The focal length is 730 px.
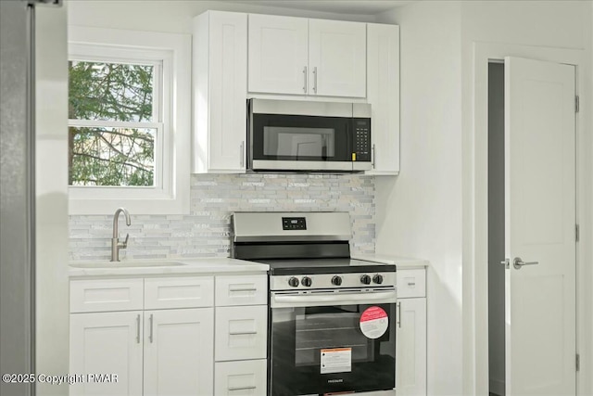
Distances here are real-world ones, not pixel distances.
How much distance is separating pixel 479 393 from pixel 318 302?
1.02 meters

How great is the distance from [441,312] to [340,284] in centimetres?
62

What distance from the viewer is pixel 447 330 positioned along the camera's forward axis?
4039mm

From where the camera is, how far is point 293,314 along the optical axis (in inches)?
152

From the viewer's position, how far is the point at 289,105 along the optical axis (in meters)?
4.18

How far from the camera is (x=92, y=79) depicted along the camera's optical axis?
13.9ft

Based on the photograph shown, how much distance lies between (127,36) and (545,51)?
239 centimetres

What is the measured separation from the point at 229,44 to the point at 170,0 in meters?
0.50

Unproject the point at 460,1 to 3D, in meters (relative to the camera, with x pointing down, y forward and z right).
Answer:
(-1.07, 3.97, 0.89)

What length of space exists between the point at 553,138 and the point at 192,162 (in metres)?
2.09

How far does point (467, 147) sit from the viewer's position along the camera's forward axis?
3963mm

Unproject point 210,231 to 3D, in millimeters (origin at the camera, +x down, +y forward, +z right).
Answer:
(202, 4402, -518)

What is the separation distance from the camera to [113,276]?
11.8 ft

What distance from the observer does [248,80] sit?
4.14 metres

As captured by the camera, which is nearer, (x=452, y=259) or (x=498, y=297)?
(x=452, y=259)

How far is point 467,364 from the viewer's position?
3.96m

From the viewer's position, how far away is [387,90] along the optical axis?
4.43m

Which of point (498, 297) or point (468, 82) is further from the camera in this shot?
point (498, 297)

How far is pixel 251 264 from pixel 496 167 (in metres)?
1.83

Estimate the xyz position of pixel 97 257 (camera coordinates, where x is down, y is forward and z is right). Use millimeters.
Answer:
(336, 4125, -1126)

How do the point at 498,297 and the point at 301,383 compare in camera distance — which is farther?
the point at 498,297
